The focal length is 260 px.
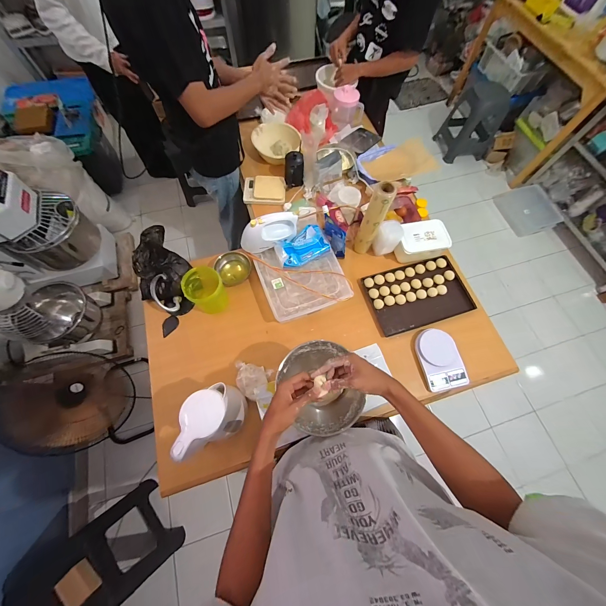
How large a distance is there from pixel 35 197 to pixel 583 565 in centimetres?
189.9

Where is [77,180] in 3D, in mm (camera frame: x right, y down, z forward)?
(-1280, -696, 1452)

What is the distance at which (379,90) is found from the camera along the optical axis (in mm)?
1353

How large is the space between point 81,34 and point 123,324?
1340 millimetres

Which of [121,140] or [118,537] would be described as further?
[121,140]

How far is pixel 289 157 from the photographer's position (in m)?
1.052

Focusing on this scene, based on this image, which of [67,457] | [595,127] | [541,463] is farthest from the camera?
[595,127]

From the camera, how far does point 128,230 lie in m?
1.817

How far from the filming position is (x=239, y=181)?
1149 mm

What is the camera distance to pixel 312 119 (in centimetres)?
117.3

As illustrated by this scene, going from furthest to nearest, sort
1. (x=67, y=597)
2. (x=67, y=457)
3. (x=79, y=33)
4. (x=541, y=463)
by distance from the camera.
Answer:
1. (x=541, y=463)
2. (x=67, y=457)
3. (x=79, y=33)
4. (x=67, y=597)

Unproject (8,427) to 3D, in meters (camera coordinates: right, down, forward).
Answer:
(-1.089, 0.462, 0.944)

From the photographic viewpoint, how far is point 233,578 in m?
0.361

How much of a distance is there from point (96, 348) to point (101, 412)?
16.60 inches

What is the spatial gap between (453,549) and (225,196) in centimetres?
127.8

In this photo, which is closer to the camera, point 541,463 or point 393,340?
point 393,340

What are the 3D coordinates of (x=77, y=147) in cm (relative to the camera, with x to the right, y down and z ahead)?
(-141.3, -97.4, 160.0)

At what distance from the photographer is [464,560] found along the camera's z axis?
23.5 cm

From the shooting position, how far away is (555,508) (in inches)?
12.17

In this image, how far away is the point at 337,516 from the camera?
32.0cm

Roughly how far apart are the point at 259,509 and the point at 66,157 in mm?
1904

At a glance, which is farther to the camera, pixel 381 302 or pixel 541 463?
pixel 541 463

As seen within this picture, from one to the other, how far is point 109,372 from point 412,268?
167.6 centimetres
